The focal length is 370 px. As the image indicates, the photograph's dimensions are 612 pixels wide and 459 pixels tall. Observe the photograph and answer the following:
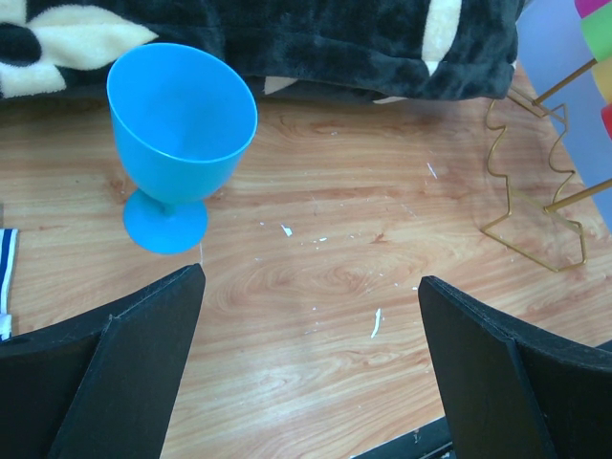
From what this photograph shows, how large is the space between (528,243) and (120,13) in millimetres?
575

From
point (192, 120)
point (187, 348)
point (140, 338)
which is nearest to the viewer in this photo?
point (140, 338)

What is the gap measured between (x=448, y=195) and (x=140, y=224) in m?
0.40

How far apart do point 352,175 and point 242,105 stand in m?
0.25

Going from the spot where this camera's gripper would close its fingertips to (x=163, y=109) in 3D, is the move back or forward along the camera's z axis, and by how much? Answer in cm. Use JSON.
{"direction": "forward", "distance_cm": 11.5}

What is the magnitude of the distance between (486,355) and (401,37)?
0.34 meters

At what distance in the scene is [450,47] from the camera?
14.80 inches

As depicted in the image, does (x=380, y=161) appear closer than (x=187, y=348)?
No

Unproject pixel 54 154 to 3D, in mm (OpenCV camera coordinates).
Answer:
(-233, -71, 333)

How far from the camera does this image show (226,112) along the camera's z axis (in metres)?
0.25

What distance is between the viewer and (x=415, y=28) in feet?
1.16

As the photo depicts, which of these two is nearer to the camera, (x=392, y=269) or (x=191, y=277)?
(x=191, y=277)

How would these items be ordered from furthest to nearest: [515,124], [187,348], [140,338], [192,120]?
1. [515,124]
2. [192,120]
3. [187,348]
4. [140,338]

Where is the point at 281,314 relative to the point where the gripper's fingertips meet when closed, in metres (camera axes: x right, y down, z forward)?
(-0.029, 0.060, 0.214)

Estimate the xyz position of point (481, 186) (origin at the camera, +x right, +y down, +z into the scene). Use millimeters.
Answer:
(258, -70, 565)

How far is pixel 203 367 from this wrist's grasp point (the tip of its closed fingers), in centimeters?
21.4

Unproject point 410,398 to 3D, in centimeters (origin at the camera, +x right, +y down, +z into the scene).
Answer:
(10.2, 17.1, 38.4)

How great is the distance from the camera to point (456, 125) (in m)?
0.60

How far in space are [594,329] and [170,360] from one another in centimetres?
64.0

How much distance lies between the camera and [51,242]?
30.6cm

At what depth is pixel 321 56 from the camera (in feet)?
1.12

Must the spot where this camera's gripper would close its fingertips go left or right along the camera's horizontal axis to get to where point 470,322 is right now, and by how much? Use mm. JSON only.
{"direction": "right", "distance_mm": 44}

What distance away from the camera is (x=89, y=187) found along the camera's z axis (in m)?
0.34

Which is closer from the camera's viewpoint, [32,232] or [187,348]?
[187,348]

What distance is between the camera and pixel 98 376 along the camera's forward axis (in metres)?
0.08

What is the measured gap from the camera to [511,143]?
645 mm

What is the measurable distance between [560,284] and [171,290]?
606 millimetres
